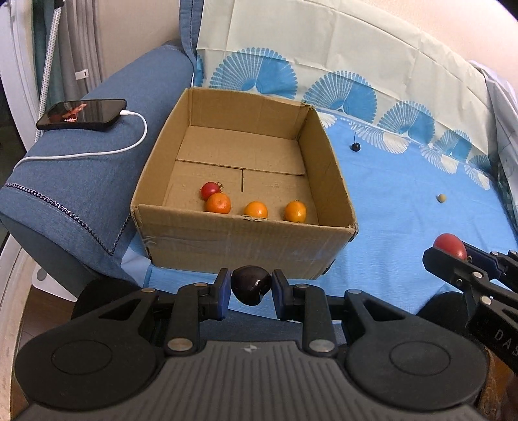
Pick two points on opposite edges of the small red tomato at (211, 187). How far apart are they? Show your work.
Actual size ~ 3.4 cm
Edge pixels: (200, 195), (217, 184)
Size in pixels = sqrt((217 - 200)**2 + (195 - 184)**2) = 20 px
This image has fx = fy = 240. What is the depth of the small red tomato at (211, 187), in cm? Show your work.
Depth = focal length * actual size / size in pixels = 240 * 3.4 / 20 = 40.8 cm
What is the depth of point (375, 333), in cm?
6.1
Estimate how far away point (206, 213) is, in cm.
25.8
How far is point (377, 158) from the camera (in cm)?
62.2
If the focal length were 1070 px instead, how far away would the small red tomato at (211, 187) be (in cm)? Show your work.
Depth = focal length * actual size / size in pixels = 1070 * 3.4 / 20 = 181.9 cm
